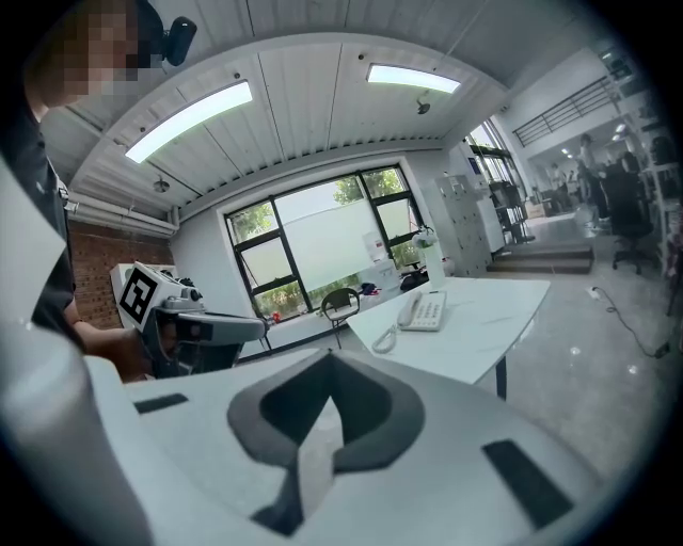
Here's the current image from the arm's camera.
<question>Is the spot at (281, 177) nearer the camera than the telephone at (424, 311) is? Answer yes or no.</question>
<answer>no</answer>
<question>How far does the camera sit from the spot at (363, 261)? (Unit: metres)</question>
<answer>around 2.886 m</answer>
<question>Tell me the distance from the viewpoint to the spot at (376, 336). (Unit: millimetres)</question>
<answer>around 602 mm</answer>
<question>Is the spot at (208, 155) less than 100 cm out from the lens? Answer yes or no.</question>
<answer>no</answer>
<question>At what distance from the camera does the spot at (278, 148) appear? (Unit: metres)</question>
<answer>around 1.916 m</answer>
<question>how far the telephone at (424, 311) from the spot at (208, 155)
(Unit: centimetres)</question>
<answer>around 266.0 cm</answer>
